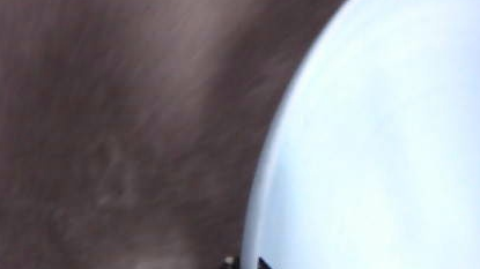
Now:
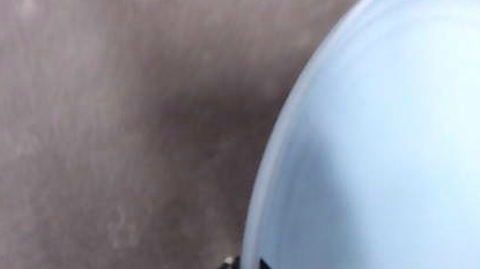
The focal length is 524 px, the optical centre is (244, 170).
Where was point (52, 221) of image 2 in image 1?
out of view
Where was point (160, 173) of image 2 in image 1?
[174, 99]
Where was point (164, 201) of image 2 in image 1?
[178, 144]
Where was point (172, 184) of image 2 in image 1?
[193, 119]
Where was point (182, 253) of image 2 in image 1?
[199, 227]
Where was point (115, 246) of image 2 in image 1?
[95, 204]
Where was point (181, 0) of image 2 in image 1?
out of view
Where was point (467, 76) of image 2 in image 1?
out of view
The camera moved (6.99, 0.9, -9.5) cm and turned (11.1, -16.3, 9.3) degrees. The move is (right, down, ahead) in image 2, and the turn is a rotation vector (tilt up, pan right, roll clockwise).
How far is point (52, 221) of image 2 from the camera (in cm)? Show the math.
Match in image 1: out of view, so can't triangulate
Depth by eye ≈ 26.9 cm
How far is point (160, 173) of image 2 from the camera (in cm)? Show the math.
Match in image 1: (174, 99)
Lens distortion: small
With the camera's turn undone = (174, 99) rotated by (-11.1, 16.3, -9.3) degrees = (322, 201)
Shift in x = 322 − 160 = 162 px
Pixels from centre = 322 − 244 = 78 px
Depth = (focal length × move right − pixels from centre × move ahead) ÷ shift = (524 × 6.99 − 78 × (-9.5)) ÷ 162 = (3662.76 − (-741)) ÷ 162 = 4403.76 ÷ 162 = 27.2 cm
